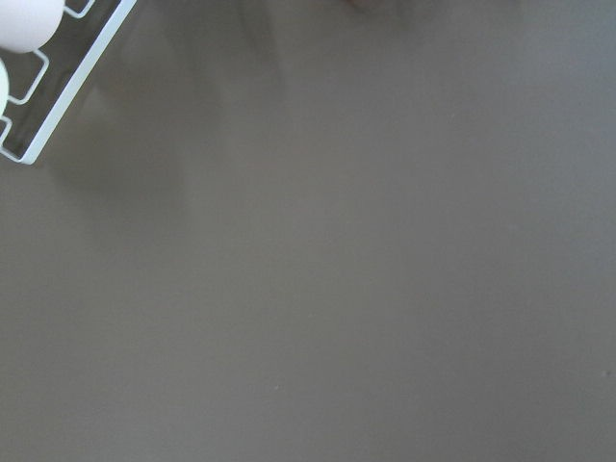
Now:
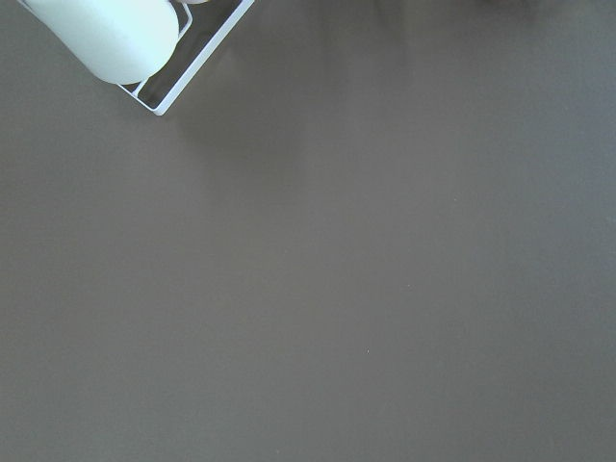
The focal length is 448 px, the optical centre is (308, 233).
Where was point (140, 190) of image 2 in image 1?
out of view
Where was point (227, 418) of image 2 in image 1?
out of view
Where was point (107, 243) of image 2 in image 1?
out of view
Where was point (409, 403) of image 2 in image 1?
out of view
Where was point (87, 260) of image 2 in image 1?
out of view
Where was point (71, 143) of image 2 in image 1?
out of view
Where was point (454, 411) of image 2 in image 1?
out of view
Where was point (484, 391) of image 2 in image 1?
out of view
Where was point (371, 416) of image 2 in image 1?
out of view
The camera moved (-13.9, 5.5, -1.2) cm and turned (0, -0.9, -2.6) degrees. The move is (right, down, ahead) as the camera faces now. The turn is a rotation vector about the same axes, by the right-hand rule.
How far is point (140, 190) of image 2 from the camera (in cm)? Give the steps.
Match in image 1: out of view, so can't triangulate
Estimated depth ≈ 39.7 cm
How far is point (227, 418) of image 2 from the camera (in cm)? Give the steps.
Match in image 1: out of view, so can't triangulate
Estimated depth ≈ 38.1 cm
